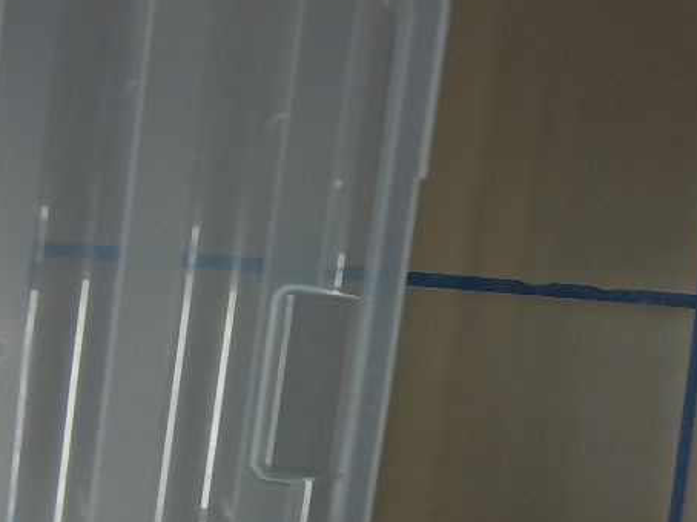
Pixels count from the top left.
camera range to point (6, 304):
19.3 inches.
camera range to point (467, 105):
19.6 inches.
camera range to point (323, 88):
19.4 inches.
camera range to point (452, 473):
20.0 inches.
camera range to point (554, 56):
19.7 inches.
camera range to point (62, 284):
19.3 inches.
